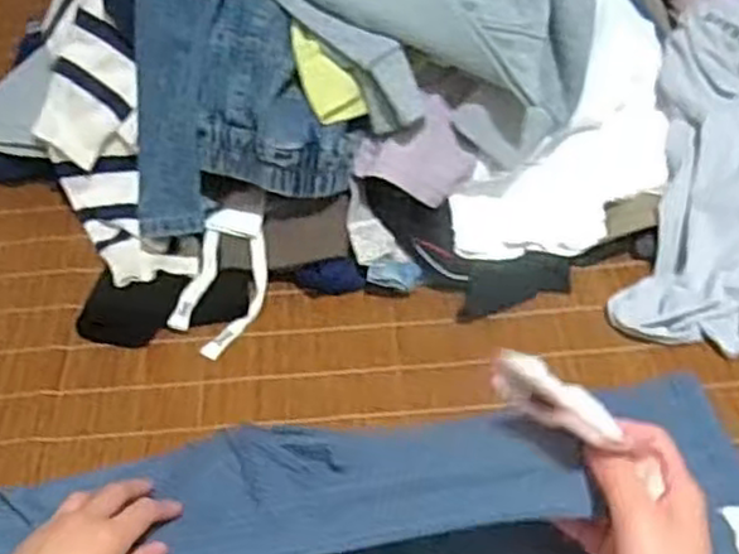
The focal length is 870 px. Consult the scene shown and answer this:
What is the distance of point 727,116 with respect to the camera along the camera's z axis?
760 millimetres

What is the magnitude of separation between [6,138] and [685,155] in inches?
26.07

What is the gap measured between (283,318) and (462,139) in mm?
215

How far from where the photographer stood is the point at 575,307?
2.457 ft

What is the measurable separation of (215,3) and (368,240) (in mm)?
236

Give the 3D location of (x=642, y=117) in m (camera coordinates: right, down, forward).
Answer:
(0.252, -0.146, 0.829)

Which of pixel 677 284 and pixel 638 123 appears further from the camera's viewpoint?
pixel 638 123

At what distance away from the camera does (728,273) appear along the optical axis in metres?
0.712

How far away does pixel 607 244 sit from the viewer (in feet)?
2.536

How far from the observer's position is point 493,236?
0.763 meters

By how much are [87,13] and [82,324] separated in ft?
0.949

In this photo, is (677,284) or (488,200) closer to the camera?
(677,284)

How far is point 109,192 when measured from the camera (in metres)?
0.818

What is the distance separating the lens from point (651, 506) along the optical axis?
42.3cm

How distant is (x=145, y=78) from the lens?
0.759 meters

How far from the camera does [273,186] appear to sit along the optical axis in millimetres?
713

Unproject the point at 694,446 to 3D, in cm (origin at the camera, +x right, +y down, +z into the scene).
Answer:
(23.0, 12.1, 62.2)

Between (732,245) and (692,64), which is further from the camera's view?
(692,64)

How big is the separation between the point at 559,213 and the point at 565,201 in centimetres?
1.8

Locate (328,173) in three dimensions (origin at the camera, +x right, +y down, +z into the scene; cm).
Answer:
(-3.5, -8.5, 72.1)

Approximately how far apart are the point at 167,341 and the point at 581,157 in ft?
1.361
